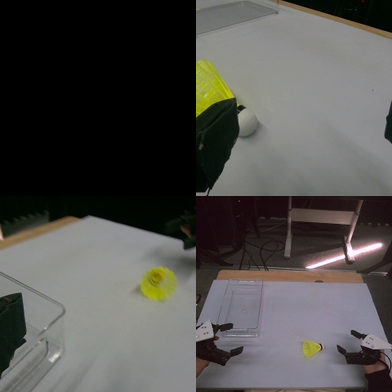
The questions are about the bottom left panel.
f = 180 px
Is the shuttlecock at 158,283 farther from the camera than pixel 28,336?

Yes.

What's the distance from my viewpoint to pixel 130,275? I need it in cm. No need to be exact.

Depth: 40cm.

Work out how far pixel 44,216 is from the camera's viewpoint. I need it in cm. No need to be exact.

219cm from the camera.

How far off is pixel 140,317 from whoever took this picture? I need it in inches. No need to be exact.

Looks like 12in.

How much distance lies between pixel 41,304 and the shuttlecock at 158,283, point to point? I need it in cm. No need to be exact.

Roughly 22cm in a straight line.

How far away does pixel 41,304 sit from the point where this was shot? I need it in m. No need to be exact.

The depth is 0.22m.

